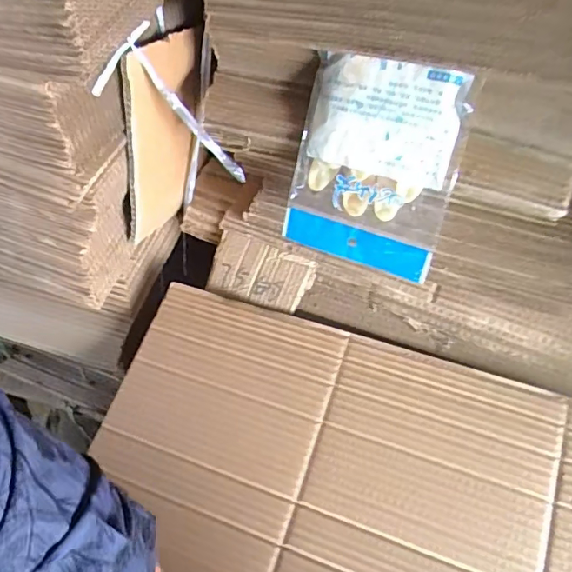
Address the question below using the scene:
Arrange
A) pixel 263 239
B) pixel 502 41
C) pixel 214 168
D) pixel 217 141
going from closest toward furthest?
1. pixel 502 41
2. pixel 217 141
3. pixel 263 239
4. pixel 214 168

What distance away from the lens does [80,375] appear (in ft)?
2.48

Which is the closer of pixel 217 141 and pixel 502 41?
pixel 502 41

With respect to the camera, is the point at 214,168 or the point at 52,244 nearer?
the point at 52,244

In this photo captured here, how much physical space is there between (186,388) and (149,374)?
46 millimetres

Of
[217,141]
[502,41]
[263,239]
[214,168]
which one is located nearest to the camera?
[502,41]

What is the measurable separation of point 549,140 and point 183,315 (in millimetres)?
395

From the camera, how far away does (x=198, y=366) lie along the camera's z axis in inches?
21.83

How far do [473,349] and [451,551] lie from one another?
185 mm

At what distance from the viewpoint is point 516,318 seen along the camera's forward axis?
1.550 ft

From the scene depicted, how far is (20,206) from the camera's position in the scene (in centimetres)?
53.2

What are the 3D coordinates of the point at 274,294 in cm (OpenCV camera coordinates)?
(-1.3, 0.9, 57.3)

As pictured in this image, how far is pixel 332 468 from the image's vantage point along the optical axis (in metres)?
0.49

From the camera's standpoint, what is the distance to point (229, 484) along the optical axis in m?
0.50

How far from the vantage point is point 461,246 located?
477 mm

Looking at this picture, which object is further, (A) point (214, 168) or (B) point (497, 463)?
(A) point (214, 168)

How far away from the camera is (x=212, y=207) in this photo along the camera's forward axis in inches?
24.27

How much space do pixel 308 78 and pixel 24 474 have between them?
375 mm

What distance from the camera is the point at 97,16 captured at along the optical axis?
33.4cm

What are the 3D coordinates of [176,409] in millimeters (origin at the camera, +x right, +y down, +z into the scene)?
(-115, 130, 540)

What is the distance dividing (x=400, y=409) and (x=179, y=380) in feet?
0.76

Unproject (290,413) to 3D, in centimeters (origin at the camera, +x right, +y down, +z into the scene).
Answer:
(0.5, 12.8, 51.5)

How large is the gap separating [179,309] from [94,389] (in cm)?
26.2
